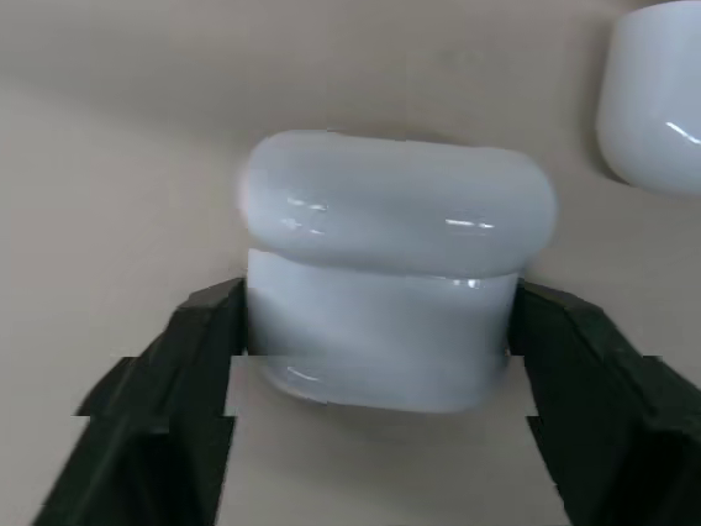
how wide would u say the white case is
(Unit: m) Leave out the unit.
0.049
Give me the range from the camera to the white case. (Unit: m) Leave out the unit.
0.085
